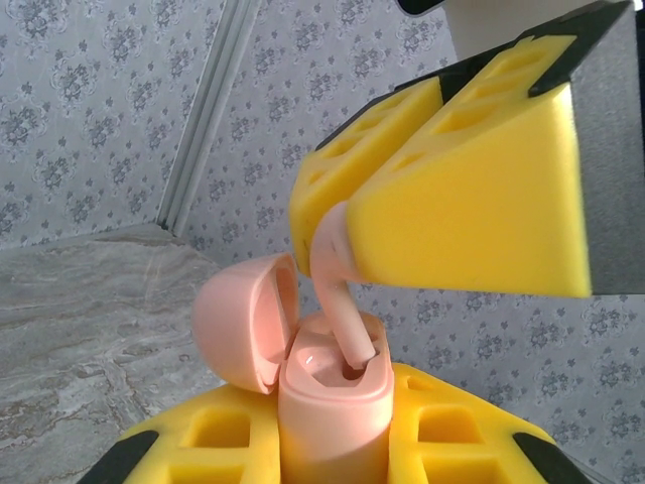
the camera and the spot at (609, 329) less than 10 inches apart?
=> no
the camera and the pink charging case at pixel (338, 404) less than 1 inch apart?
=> no
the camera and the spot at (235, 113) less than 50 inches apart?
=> yes
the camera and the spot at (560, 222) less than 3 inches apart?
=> yes
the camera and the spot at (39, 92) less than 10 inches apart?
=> no
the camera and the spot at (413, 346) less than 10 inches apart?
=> no
